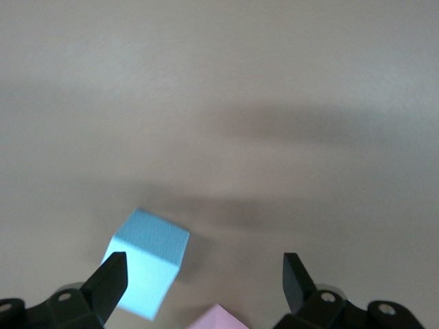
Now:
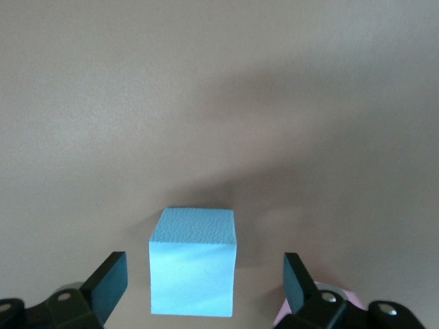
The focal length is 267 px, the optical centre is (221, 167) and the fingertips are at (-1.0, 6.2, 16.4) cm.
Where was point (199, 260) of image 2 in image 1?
[146, 266]
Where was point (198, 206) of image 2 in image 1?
[163, 217]
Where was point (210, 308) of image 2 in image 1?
[140, 309]
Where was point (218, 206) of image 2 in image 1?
[180, 223]
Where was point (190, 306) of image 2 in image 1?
[127, 303]
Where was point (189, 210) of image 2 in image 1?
[155, 219]
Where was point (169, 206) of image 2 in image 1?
[139, 208]
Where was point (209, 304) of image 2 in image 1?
[140, 306]
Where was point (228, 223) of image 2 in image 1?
[181, 243]
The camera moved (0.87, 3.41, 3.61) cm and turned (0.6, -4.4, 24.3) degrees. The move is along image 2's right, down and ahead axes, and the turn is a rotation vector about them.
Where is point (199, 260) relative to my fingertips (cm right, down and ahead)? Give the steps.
Same point in image 1: (146, 266)
Lens distortion: small
With the camera's turn undone = (146, 266) rotated by (-0.6, 4.4, -24.3) degrees = (214, 286)
Disparity in y = 286 - 260 = 26 px
Pixels from centre = 286 - 167 = 119 px
Depth = (focal length * move down - pixels from centre * move ahead) / disparity = (267 * 3.41 - 119 * 3.61) / 26 = (910.47 - 429.59) / 26 = 480.88 / 26 = 18.5 cm
Right of the camera = (x - centre x) * depth / focal length = (199 - 221) * 18.5 / 267 = -1.5 cm
Down from the camera = (y - centre y) * depth / focal length = (260 - 167) * 18.5 / 267 = 6.4 cm
From the fingertips = (right, down, depth) - fingertips = (-1.5, 6.4, 18.5) - (-1.0, 6.2, 16.4) = (-0.5, 0.2, 2.1) cm
If I closed now, would that point be between the fingertips? no
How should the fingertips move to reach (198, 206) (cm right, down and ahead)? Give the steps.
Same point in image 1: (163, 217)
Lens distortion: small
With the camera's turn undone = (163, 217) rotated by (-0.6, 4.4, -24.3) degrees = (209, 234)
Disparity in y = 234 - 206 = 28 px
Pixels from centre = 234 - 167 = 67 px
Depth = (focal length * move down - pixels from centre * move ahead) / disparity = (267 * 3.41 - 67 * 3.61) / 28 = (910.47 - 241.87) / 28 = 668.6 / 28 = 23.9 cm
Right of the camera = (x - centre x) * depth / focal length = (198 - 221) * 23.9 / 267 = -2.1 cm
Down from the camera = (y - centre y) * depth / focal length = (206 - 167) * 23.9 / 267 = 3.5 cm
From the fingertips = (right, down, depth) - fingertips = (-2.1, 3.5, 23.9) - (-1.0, 6.2, 16.4) = (-1.1, -2.7, 7.5) cm
If I closed now, would that point be between the fingertips? no
